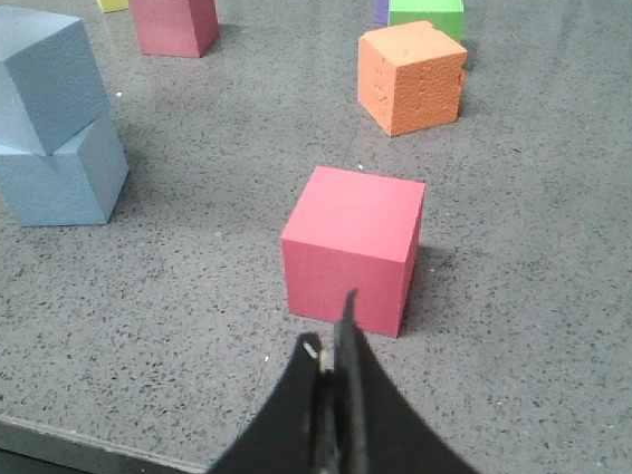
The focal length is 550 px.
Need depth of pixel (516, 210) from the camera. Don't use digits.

Thirty-six centimetres

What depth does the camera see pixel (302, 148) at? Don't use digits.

Forty-two centimetres

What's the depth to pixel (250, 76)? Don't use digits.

Fifty-one centimetres

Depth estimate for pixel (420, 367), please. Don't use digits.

Twenty-eight centimetres

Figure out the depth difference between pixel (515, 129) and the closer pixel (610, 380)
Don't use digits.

Sixteen centimetres

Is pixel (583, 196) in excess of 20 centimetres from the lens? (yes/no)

Yes

